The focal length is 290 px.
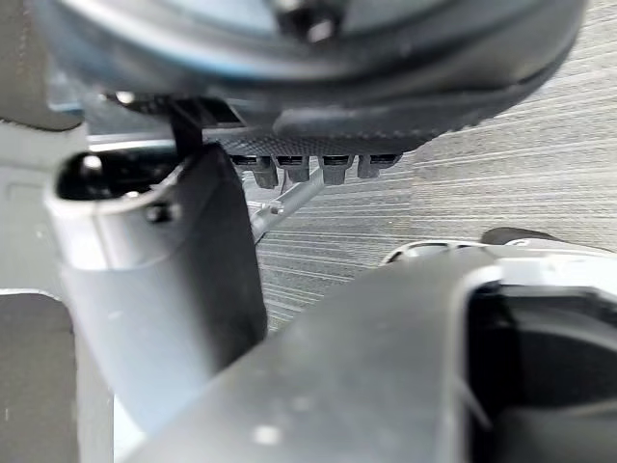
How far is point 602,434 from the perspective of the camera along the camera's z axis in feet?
0.250

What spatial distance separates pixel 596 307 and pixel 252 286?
0.540 feet

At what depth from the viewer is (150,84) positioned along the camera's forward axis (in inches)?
2.02

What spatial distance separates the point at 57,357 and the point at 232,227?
238 millimetres

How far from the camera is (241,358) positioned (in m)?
0.065

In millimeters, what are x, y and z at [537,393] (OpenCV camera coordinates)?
(81, 57, 104)

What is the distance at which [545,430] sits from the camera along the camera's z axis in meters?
0.078

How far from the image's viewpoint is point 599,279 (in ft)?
0.611

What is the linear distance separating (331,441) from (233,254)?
1.62 inches

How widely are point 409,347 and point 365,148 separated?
57 mm

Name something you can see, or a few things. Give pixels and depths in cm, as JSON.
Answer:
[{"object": "floor", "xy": [482, 193], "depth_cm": 55.0}]

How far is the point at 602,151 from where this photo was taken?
439 mm

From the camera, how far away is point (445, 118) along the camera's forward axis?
66 mm

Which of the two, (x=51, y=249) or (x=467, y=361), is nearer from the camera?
(x=467, y=361)

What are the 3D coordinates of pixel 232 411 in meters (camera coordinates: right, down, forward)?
(-0.016, 0.034, 0.056)

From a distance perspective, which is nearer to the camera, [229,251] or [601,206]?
[229,251]

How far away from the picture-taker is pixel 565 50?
0.204 feet

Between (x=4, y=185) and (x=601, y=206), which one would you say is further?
(x=601, y=206)
